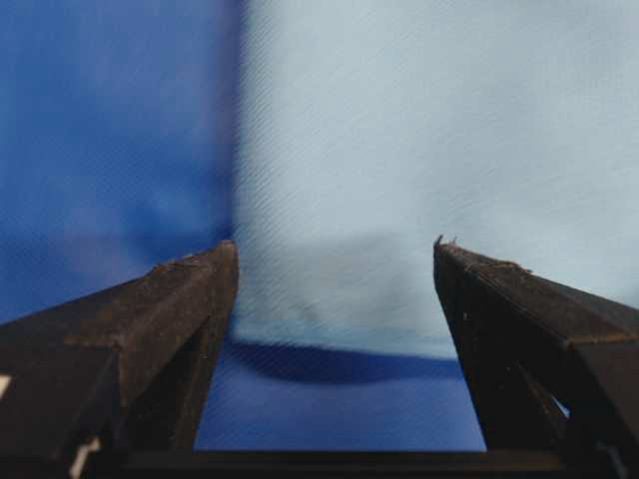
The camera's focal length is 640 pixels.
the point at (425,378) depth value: 0.18m
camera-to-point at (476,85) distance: 0.19m
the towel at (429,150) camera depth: 0.19m
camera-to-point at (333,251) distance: 0.18m
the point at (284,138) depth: 0.18m
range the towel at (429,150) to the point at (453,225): 0.02m
